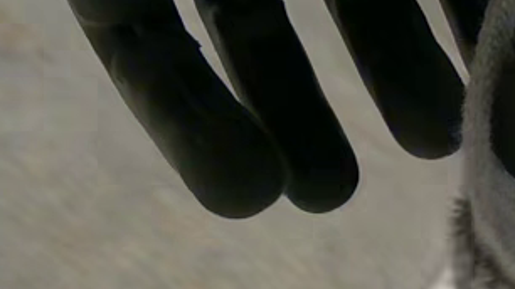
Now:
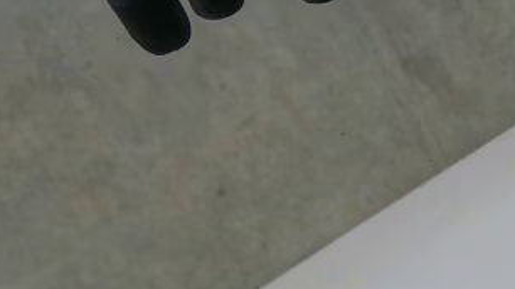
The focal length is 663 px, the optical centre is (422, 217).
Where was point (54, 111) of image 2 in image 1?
[148, 218]
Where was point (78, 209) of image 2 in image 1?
out of view
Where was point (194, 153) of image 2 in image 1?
[293, 216]
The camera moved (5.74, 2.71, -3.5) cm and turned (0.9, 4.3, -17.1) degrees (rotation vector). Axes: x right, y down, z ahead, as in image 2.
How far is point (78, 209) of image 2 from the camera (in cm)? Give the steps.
Match in image 1: out of view, so can't triangulate
Depth by eye ≈ 58.0 cm
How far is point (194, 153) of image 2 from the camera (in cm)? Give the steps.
Match in image 1: (293, 216)
Lens distortion: small
With the camera's turn undone = (293, 216) rotated by (-0.9, -4.3, 17.1) degrees = (246, 180)
Parallax in x = 246 − 194 = 52 px
Pixels from centre = 246 − 422 = -176 px
Depth = (focal length × move right − pixels from centre × move ahead) ÷ parallax = (663 × 5.74 − (-176) × (-3.5)) ÷ 52 = (3805.62 − 616) ÷ 52 = 3189.62 ÷ 52 = 61.3 cm
